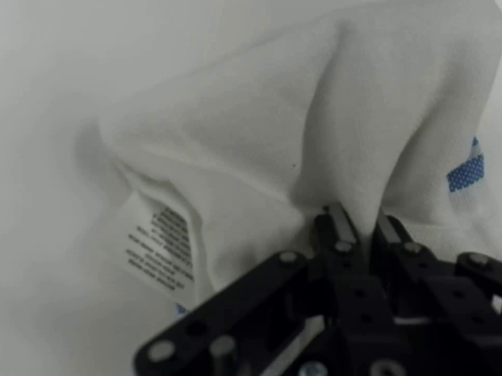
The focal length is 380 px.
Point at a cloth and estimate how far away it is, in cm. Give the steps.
Pixel: (330, 116)
Endpoints: (125, 175), (477, 124)
Span in the image = sqrt((477 - 125)^2 + (175 - 124)^2) = 356 px
Real span ≈ 14.5 cm
Distance = focal length * real span / span in the image = 380 * 14.5 / 356 = 15.5 cm
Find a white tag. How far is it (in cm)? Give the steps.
Pixel: (146, 243)
Endpoints: (140, 279), (180, 215)
Span in the image = sqrt((180 - 140)^2 + (279 - 215)^2) = 75 px
Real span ≈ 3.5 cm
Distance = focal length * real span / span in the image = 380 * 3.5 / 75 = 17.7 cm
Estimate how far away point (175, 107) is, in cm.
15.1
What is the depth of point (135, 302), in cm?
17.5
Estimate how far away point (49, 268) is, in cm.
16.8
